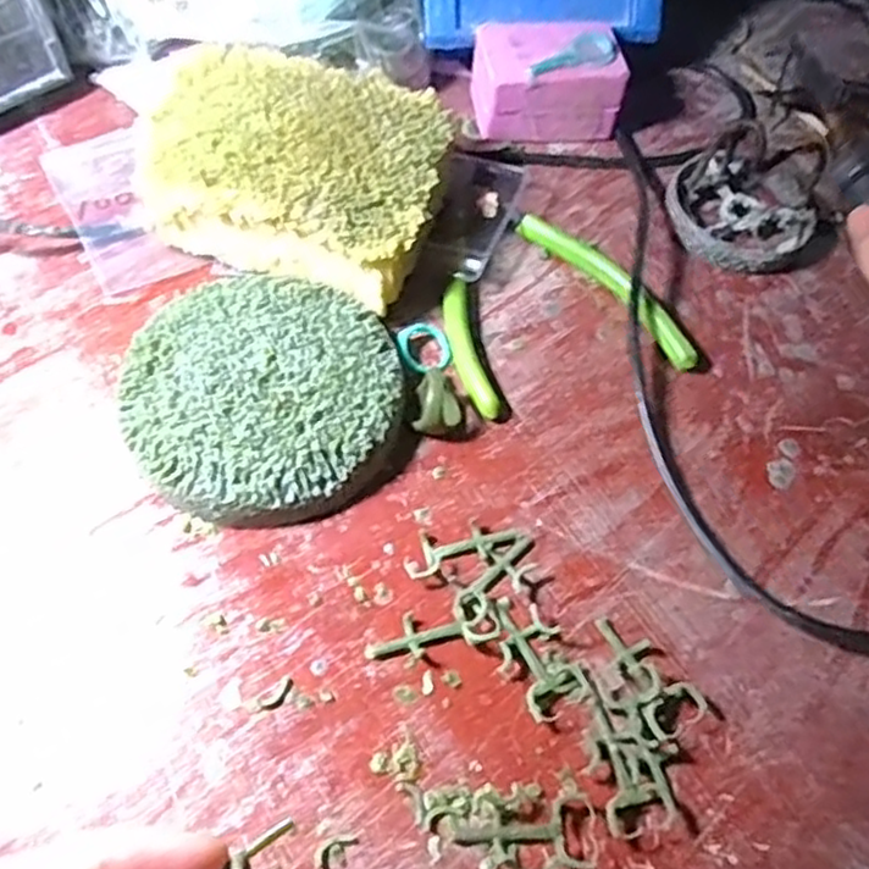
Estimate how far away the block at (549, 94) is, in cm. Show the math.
Opposite edges: (470, 77), (629, 77)
Physical size ≈ 8.0 cm
Size in pixels = 629 - 470 = 159 px
Focal length ≈ 810 px
Depth = focal length * physical size / size in pixels = 810 * 8.0 / 159 = 40.8 cm
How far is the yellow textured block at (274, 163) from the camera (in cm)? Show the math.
Opposite edges: (140, 117), (436, 213)
Physical size ≈ 13.5 cm
Size in pixels = sqrt((436 - 140)^2 + (213 - 117)^2) = 311 px
Depth = focal length * physical size / size in pixels = 810 * 13.5 / 311 = 35.2 cm
